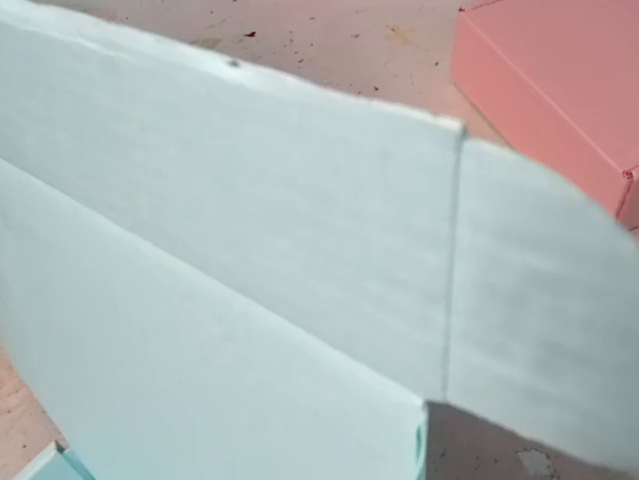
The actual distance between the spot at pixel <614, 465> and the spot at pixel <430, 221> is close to 3.3 centimeters.
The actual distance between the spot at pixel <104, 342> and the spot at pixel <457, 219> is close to 11.7 centimeters.
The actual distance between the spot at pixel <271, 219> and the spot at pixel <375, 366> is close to 2.5 centimeters.
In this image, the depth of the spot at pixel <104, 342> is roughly 16.3 centimeters.
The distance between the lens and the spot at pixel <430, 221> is 7.3 centimeters.
